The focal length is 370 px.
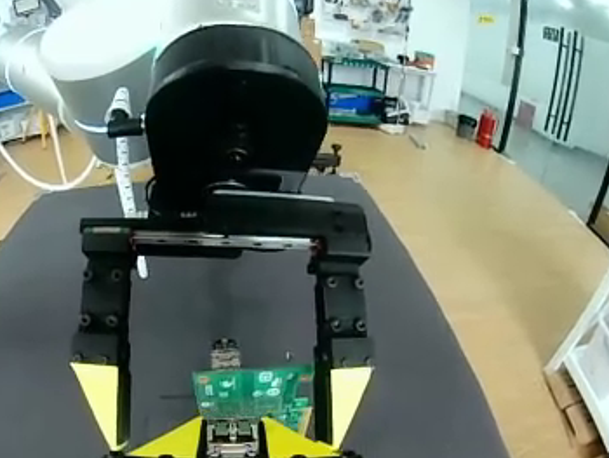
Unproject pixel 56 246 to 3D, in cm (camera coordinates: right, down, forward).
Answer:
(-38.8, 1.4, 48.6)

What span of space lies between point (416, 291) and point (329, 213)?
1.119ft

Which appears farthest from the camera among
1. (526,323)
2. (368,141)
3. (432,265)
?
(368,141)

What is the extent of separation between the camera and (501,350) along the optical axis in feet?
4.457

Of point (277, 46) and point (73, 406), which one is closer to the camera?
point (277, 46)

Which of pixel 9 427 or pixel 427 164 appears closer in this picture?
pixel 9 427

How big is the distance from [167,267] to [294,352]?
215mm

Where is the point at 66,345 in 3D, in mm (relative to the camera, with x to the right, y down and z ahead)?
(-263, 124, 332)

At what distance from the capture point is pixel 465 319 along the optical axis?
59.18 inches

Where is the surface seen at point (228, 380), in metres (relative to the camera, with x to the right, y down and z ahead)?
(-0.038, 0.078, 0.176)

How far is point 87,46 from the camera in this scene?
222 millimetres

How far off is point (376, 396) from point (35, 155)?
3.851m

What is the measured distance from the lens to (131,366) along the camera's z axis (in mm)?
326

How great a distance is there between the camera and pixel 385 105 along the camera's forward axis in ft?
12.466

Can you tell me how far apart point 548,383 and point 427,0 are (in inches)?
165.80

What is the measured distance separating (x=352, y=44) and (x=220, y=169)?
4.221 metres

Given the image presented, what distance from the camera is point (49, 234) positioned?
1.684ft

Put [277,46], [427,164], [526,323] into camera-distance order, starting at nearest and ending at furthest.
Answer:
[277,46] → [526,323] → [427,164]

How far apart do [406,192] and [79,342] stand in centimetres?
255.1

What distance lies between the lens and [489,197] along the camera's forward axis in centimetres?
266.7

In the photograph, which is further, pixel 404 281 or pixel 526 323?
pixel 526 323

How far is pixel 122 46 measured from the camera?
8.90 inches

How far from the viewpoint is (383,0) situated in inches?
141.21
